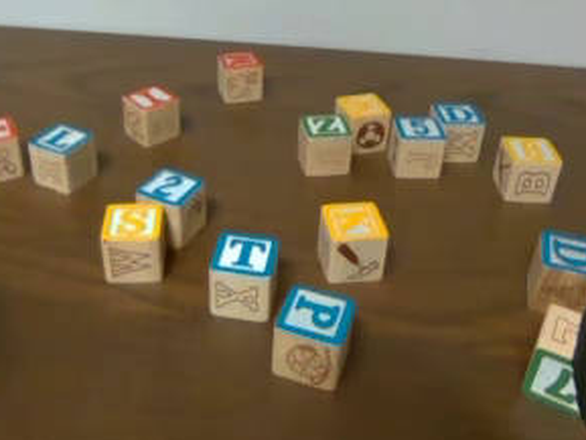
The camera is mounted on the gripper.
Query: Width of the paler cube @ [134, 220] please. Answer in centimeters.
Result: roughly 3.1 cm
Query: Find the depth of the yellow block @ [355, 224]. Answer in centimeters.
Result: Roughly 34.7 cm.
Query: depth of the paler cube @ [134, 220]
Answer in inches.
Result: Somewhere near 13.6 in.
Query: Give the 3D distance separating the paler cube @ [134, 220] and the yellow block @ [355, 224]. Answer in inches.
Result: I'd say 4.6 in.
